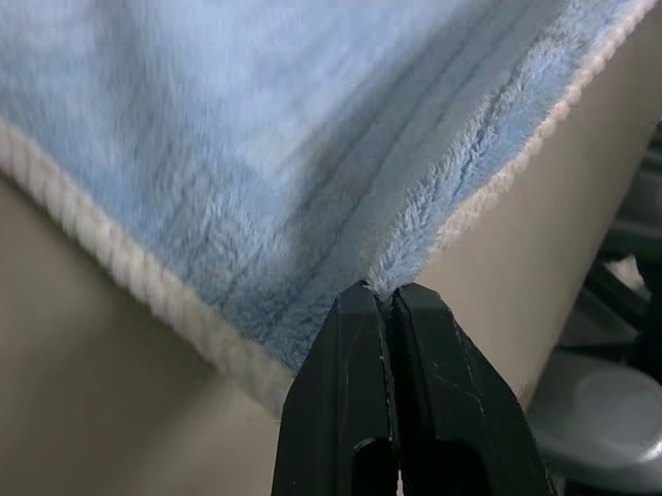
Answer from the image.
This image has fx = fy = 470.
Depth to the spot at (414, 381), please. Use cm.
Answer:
6.7cm
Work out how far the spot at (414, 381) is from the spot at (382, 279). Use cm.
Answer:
2.9cm
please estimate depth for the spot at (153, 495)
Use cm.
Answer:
10.9cm
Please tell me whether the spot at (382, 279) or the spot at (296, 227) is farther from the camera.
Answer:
The spot at (296, 227)
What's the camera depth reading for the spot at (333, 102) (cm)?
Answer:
14.0cm
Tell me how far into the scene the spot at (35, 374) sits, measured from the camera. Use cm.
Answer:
10.9cm
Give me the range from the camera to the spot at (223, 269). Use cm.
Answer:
10.5cm
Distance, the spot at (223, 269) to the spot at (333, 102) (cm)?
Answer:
6.5cm
